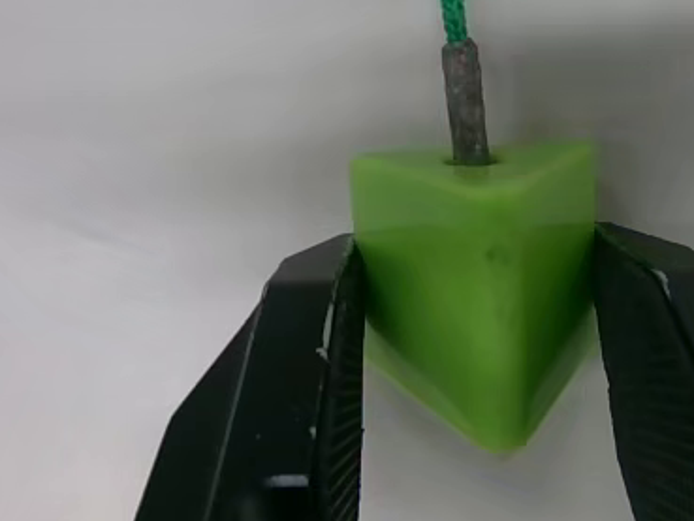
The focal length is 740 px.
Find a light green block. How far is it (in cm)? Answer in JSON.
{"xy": [473, 271], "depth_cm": 7.8}
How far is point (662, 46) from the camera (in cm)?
9.4
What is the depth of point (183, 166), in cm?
10.6
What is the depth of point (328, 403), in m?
0.064
